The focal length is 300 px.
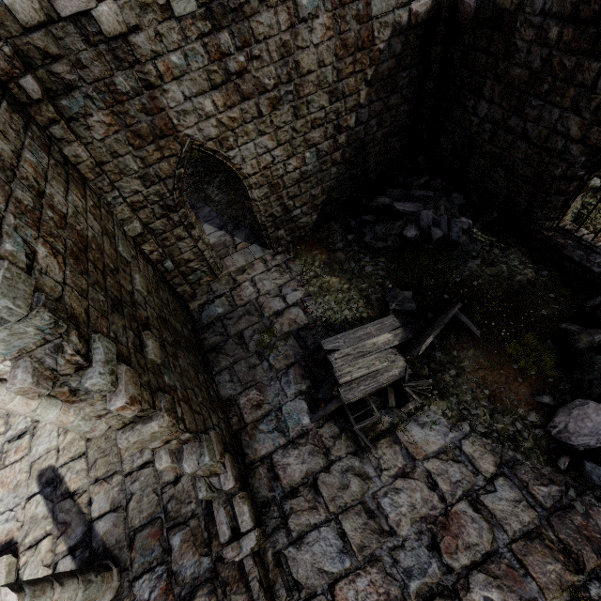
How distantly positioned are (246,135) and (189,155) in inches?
57.0

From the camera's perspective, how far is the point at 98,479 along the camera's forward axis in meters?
7.27

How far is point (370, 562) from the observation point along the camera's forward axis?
5.42 m

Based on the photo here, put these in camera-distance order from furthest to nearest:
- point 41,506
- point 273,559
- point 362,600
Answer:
point 41,506, point 273,559, point 362,600

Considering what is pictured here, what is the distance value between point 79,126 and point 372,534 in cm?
960

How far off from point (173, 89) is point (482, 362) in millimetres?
8833

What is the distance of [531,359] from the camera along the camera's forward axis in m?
6.51

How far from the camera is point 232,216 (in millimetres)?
11984

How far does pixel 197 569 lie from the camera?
5.89 meters

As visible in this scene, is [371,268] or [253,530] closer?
[253,530]

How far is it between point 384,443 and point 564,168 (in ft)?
22.8

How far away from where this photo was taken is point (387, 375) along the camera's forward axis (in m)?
6.77

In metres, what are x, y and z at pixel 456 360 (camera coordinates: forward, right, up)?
(7.04, 3.66, -1.40)

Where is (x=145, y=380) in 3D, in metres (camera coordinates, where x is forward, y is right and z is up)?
(4.63, -2.40, -1.24)

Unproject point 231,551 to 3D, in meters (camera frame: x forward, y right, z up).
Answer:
(5.37, -1.23, -4.49)

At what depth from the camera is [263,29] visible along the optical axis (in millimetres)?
6031

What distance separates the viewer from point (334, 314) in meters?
8.48

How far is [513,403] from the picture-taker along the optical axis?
20.7 feet

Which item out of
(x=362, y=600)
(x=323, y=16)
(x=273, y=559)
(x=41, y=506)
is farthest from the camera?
(x=41, y=506)

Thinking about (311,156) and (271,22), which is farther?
(311,156)

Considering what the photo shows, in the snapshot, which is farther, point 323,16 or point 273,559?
point 323,16

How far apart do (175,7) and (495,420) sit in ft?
32.3

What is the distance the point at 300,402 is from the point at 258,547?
9.33 feet
